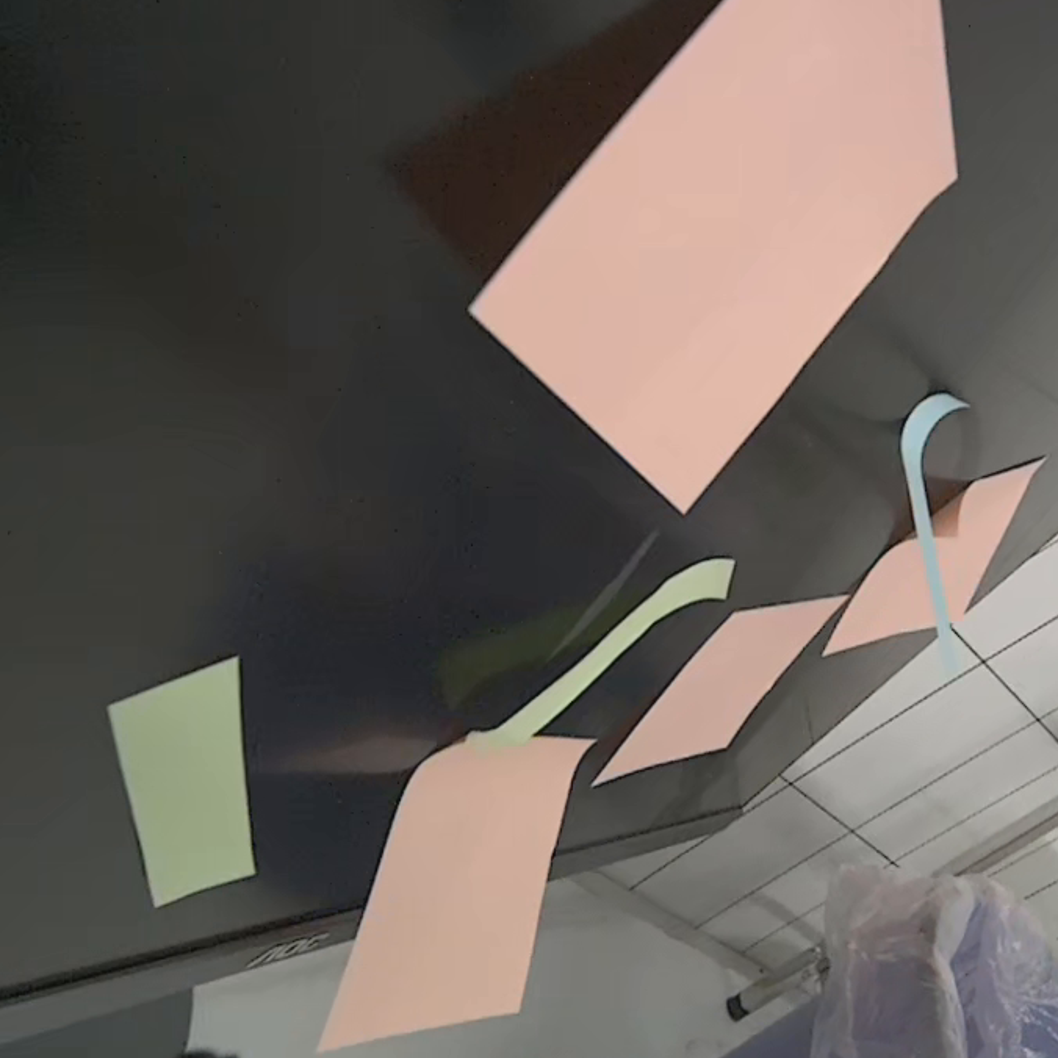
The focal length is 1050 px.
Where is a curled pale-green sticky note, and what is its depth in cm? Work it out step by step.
Location: (706, 578)
Edges: (486, 741), (731, 562)
Span in the image = √((731 - 486)² + (741 - 562)²) = 303 px
Real span ≈ 7.4 cm
Distance from the camera = focal length × real span / span in the image = 1050 × 7.4 / 303 = 25.6 cm
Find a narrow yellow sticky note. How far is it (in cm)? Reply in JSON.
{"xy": [174, 728], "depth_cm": 17.6}
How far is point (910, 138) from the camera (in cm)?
17.1
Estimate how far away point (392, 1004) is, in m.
0.260
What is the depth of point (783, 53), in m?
0.137
